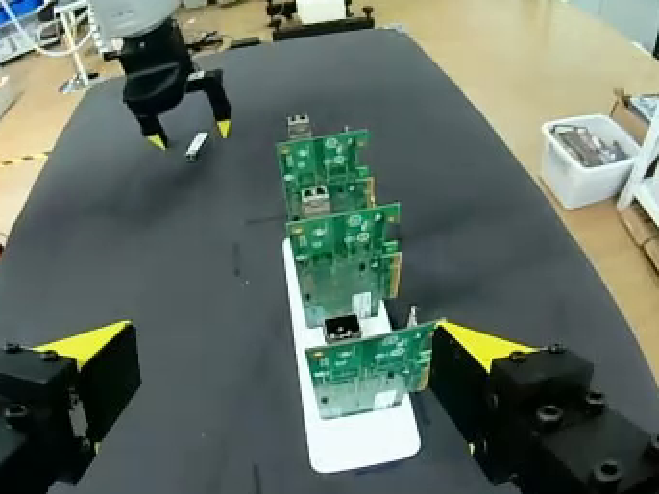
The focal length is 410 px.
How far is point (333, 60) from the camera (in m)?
0.698
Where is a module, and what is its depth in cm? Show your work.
Position in the image: (348, 256)
Opposite edges: (298, 275), (400, 256)
Apparent size = sqrt((400 - 298)^2 + (275 - 256)^2) = 104 px
True size ≈ 6.5 cm
Distance = focal length * true size / apparent size = 410 * 6.5 / 104 = 25.6 cm
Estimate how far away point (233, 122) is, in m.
0.593
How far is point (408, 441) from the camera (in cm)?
23.9
